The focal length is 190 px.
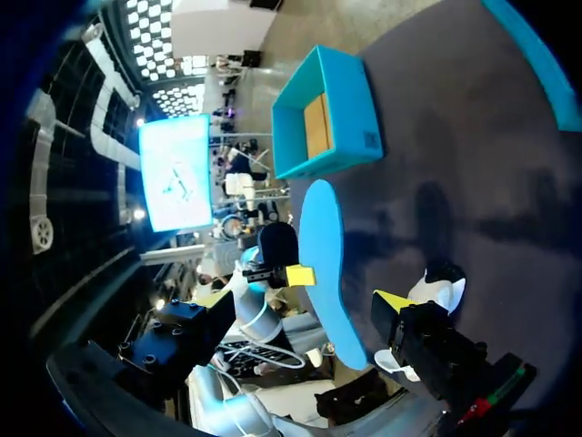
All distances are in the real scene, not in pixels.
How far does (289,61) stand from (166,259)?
20.683 ft

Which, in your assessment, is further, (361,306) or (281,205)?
(281,205)

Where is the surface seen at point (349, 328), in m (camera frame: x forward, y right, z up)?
(0.193, 0.053, -0.120)

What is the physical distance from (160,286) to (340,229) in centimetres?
737.9

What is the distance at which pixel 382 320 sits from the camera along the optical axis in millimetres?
94

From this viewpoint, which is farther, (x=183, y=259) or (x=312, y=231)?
(x=183, y=259)

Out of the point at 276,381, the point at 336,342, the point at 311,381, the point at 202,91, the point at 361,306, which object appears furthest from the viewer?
the point at 202,91

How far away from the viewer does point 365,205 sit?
1.580ft

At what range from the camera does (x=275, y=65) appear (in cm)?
278.9

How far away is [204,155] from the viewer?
4.471 feet

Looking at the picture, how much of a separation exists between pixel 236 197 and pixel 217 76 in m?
5.38

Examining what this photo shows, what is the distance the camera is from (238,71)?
4842 mm

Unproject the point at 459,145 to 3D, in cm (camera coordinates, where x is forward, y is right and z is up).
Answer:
(22.7, 26.8, 13.5)

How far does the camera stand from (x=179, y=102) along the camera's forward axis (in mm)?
4670

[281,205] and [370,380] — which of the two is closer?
[370,380]

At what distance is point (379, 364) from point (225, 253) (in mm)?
3045

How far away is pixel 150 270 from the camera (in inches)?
190.82

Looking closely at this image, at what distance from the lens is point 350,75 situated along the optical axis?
34.6cm

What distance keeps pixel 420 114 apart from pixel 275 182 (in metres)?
3.41

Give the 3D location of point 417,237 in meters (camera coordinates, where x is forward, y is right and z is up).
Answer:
(0.346, 0.236, -0.027)

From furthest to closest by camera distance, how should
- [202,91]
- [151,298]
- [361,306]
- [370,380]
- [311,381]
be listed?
[202,91]
[151,298]
[311,381]
[370,380]
[361,306]

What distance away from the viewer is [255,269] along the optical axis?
11.47 inches

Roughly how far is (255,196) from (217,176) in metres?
3.38
